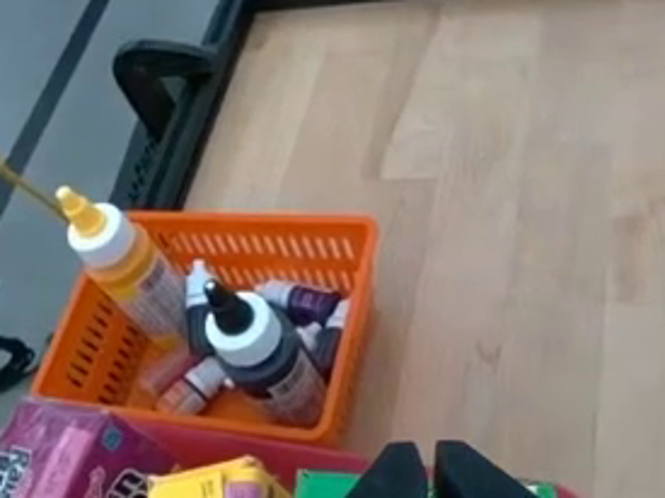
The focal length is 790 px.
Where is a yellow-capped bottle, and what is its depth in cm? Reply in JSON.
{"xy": [129, 267], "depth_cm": 36.0}
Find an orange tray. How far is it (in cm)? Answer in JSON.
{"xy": [310, 250], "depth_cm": 38.7}
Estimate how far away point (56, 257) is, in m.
1.673
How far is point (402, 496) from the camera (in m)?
0.085
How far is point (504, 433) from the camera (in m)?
0.356
